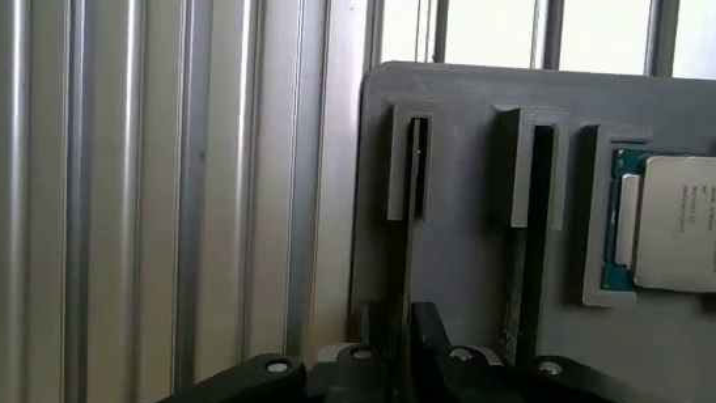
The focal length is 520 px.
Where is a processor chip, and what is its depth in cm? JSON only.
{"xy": [698, 204], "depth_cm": 16.0}
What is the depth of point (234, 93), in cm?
18.0
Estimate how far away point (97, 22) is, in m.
0.18
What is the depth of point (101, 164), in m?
0.18
